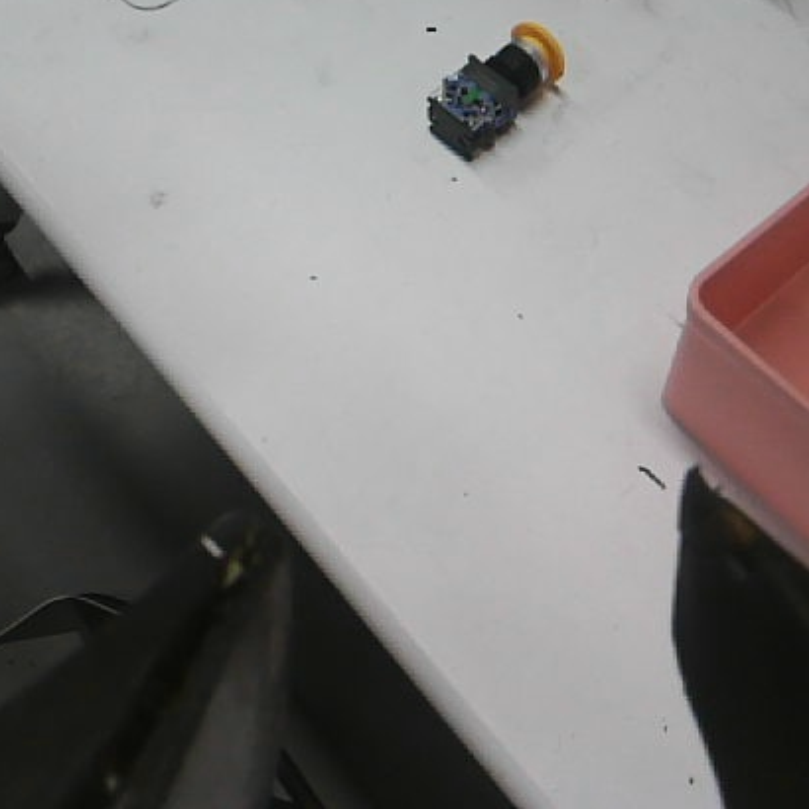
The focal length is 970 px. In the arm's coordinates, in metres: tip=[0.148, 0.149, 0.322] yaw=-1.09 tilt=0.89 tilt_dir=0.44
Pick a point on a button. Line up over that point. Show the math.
Button: pixel (494, 81)
Spot straight below the gripper: (439, 799)
Gap right in the picture ≈ 0.029 m
Gap up in the picture ≈ 0.339 m
Picture right, in the arm's axes = (cos(yaw), sin(yaw)) = (cos(-1.09), sin(-1.09)) = (0.462, -0.887)
Picture up, in the arm's axes = (-sin(yaw), cos(yaw)) = (0.887, 0.462)
Move = gap right × picture right + gap up × picture up = 0.029 × (0.462, -0.887) + 0.339 × (0.887, 0.462) = (0.314, 0.131) m
New position = tip + move = (0.148, 0.149) + (0.314, 0.131) = (0.462, 0.280) m
Length of the move = √(0.314² + 0.131²) = 0.340 m
Lined up already (within 0.02 m)? 0.340 ≥ 0.02, so no
